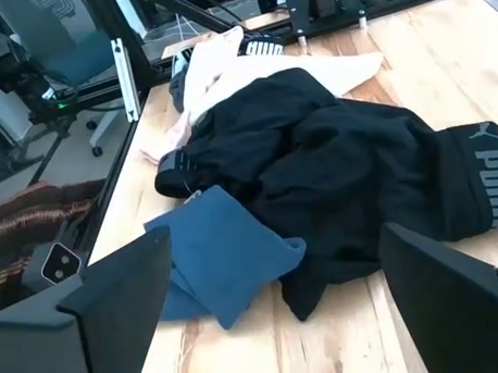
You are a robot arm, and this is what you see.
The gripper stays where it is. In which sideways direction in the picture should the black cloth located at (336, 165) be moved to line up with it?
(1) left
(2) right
(1) left

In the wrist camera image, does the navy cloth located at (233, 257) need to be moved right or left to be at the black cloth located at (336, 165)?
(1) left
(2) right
(2) right

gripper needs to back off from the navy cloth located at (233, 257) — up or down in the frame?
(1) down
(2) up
(2) up

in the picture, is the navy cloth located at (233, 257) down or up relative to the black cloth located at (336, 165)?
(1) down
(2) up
(1) down

